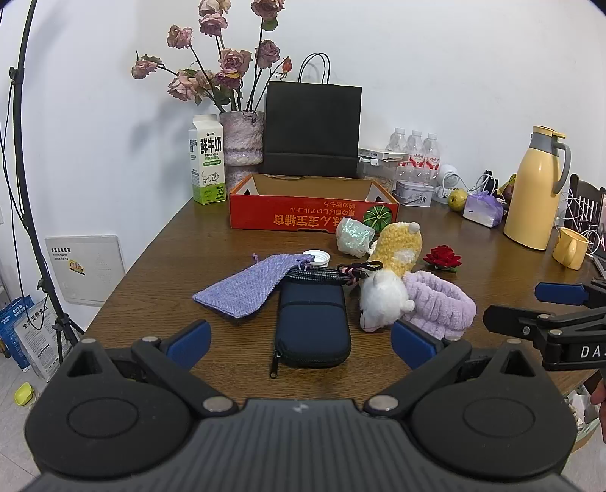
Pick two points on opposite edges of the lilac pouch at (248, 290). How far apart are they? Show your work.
Actual size ≈ 13.9 cm
Edges: (213, 309), (314, 256)
Size in pixels = sqrt((314 - 213)^2 + (309 - 256)^2) = 114 px
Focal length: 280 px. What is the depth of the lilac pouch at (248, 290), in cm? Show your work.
Depth = focal length * actual size / size in pixels = 280 * 13.9 / 114 = 34.1 cm
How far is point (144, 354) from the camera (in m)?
0.08
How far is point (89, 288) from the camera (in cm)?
94.4
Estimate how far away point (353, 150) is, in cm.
71.3
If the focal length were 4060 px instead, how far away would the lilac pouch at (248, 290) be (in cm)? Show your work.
Depth = focal length * actual size / size in pixels = 4060 * 13.9 / 114 = 495.0 cm
